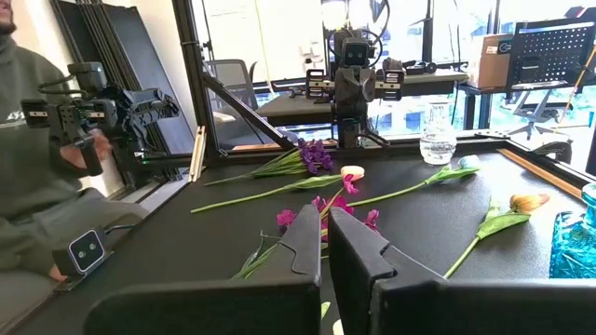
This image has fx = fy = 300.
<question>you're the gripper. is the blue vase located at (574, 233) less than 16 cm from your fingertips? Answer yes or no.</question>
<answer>No.</answer>
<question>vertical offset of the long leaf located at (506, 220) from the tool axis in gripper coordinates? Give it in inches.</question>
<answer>down 6.1</answer>
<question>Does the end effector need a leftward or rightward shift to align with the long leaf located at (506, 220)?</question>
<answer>right</answer>
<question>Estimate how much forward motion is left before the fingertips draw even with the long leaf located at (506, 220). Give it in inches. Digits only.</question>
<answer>10.3</answer>
